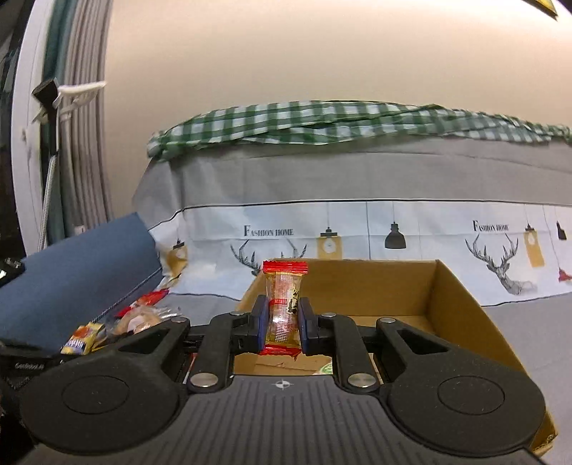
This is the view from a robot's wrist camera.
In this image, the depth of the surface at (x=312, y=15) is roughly 647 millimeters.
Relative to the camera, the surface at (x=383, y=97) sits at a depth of 677 millimeters.
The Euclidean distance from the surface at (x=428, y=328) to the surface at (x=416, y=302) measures 49 millimeters.
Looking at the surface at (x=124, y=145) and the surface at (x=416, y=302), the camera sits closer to the surface at (x=416, y=302).
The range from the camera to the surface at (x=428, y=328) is 363 millimeters.
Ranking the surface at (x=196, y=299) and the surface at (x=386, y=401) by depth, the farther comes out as the surface at (x=196, y=299).
